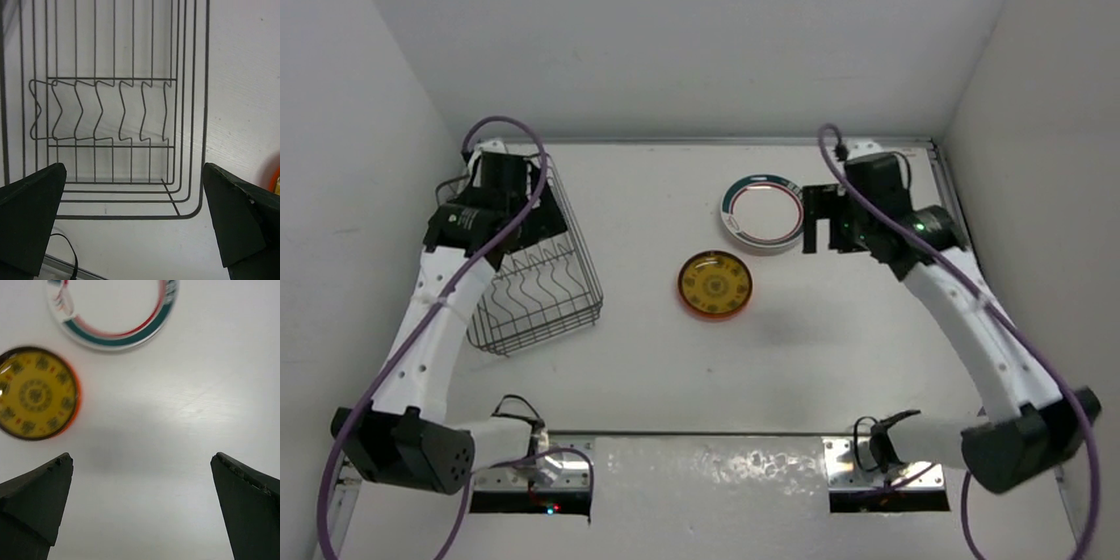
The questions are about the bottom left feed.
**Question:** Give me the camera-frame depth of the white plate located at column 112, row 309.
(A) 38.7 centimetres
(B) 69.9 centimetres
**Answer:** A

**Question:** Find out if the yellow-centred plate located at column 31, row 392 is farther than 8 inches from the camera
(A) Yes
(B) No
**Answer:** A

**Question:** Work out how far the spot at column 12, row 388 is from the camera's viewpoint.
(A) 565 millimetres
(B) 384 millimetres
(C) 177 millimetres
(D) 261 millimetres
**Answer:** B

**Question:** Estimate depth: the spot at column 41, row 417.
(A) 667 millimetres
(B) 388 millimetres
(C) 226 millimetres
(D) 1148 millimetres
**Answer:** B

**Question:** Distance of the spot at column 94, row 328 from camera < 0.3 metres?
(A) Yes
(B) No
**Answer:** B

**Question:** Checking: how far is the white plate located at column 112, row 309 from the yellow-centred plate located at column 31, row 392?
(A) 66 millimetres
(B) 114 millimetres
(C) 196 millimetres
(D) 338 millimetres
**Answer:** C

